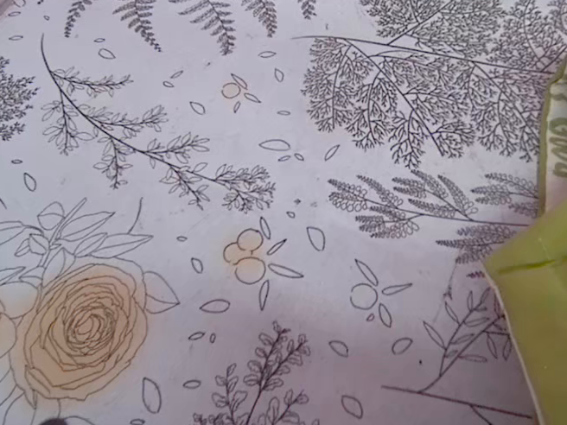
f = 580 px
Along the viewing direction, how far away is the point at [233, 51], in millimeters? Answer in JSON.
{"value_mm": 239}
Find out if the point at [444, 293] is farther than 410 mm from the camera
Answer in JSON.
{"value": false}
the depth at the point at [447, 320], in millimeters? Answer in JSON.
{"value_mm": 173}
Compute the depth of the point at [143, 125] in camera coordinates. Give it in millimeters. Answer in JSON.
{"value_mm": 227}
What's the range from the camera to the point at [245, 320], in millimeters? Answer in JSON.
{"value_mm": 184}
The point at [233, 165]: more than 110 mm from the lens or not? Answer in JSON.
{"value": true}
